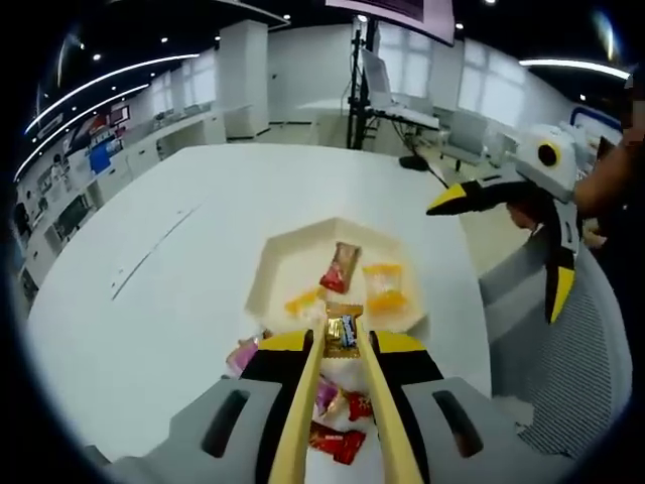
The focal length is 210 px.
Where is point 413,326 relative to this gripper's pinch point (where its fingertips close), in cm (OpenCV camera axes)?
(9.3, 5.4, 10.5)

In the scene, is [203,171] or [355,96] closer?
[203,171]

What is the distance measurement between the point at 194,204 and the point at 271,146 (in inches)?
16.17

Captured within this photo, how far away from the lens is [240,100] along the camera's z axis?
314.5 centimetres

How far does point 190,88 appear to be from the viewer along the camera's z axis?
309.9 centimetres

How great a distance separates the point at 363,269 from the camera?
281mm

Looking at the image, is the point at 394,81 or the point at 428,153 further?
the point at 394,81

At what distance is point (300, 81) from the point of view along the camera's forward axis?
11.717ft

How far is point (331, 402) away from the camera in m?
0.153

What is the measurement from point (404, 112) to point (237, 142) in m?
3.764

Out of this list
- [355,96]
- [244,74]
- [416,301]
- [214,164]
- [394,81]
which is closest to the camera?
[416,301]

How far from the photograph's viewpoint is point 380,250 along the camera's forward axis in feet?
1.009

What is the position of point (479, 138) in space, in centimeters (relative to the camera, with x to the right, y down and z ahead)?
(173.1, -123.3, 199.2)

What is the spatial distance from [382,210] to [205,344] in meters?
0.377

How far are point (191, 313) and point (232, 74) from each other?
4.564 meters

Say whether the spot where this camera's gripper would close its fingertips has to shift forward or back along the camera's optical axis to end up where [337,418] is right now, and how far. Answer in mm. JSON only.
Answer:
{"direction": "forward", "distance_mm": 23}

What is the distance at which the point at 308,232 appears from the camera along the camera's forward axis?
0.312m

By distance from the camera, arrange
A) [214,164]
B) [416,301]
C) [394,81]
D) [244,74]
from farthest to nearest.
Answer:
[394,81] → [244,74] → [214,164] → [416,301]

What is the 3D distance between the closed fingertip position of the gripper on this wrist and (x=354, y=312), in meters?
0.023

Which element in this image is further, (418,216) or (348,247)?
(418,216)

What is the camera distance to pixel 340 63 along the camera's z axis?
320.8 centimetres

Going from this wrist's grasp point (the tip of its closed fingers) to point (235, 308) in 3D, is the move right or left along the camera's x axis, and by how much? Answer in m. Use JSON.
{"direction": "left", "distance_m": 0.128}

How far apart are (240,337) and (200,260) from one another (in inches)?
6.24

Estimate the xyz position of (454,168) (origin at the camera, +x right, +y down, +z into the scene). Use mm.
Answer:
(1682, -1018, 2667)

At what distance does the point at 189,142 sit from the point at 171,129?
397 mm

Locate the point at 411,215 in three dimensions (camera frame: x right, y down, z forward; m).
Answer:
(0.145, -0.047, 0.407)

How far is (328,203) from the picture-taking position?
1.390 ft
